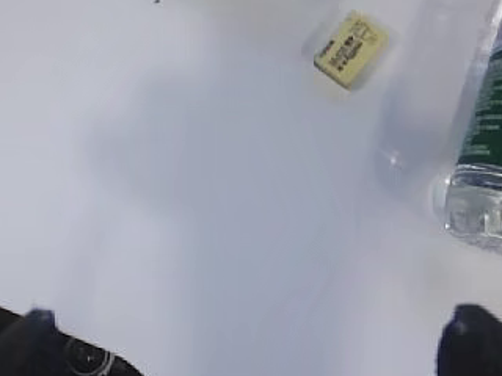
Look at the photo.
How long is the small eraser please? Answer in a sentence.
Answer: I'd say 33 millimeters.
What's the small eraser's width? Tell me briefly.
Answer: Probably around 22 millimeters.
